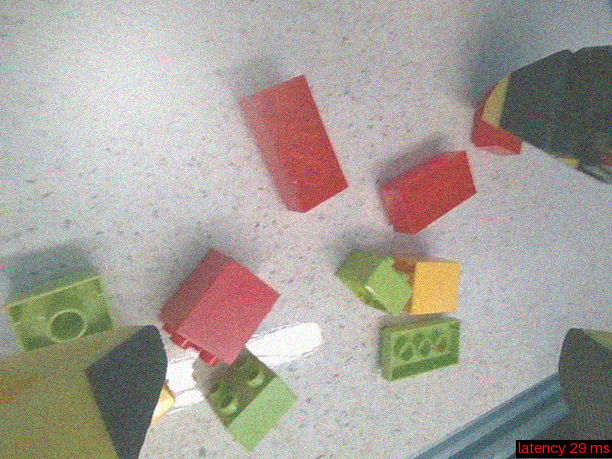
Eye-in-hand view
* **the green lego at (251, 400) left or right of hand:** left
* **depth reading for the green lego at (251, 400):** 0.199 m
